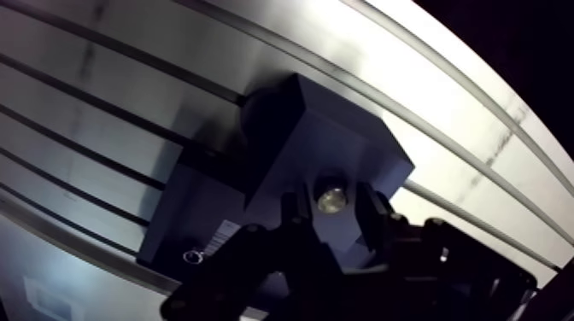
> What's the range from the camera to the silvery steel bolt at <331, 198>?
Its depth is about 0.18 m.
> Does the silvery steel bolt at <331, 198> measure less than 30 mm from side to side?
Yes.
